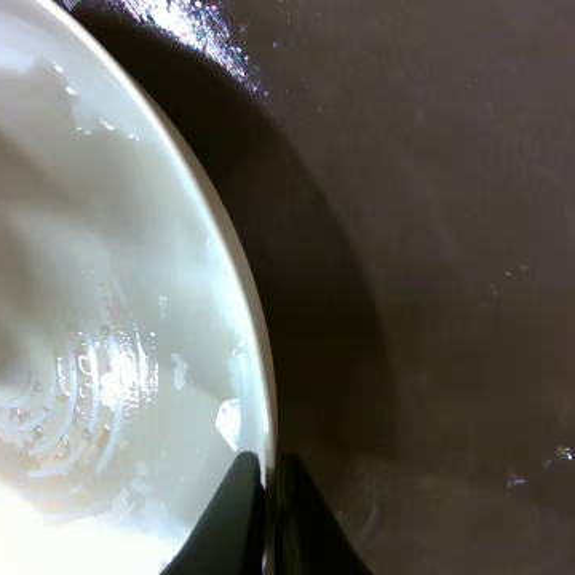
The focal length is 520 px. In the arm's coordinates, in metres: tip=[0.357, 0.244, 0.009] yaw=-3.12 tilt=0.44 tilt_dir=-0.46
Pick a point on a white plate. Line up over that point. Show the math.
White plate: pixel (15, 444)
Spot straight below the gripper: (299, 431)
Error right in the picture ≈ -0.077 m
Error up in the picture ≈ -0.018 m
Picture right, in the arm's axes = (cos(yaw), sin(yaw)) = (cos(-3.12), sin(-3.12)) = (-1.000, -0.022)
Picture up, in the arm's axes = (-sin(yaw), cos(yaw)) = (0.022, -1.000)
Move = error right × picture right + error up × picture up = -0.077 × (-1.000, -0.022) + (-0.018) × (0.022, -1.000) = (0.077, 0.020) m
New position = tip + move = (0.357, 0.244) + (0.077, 0.020) = (0.434, 0.264) m
Distance to move = √(0.077² + 0.020²) = 0.080 m
Lined up already (within 0.02 m)? 0.080 ≥ 0.02, so no
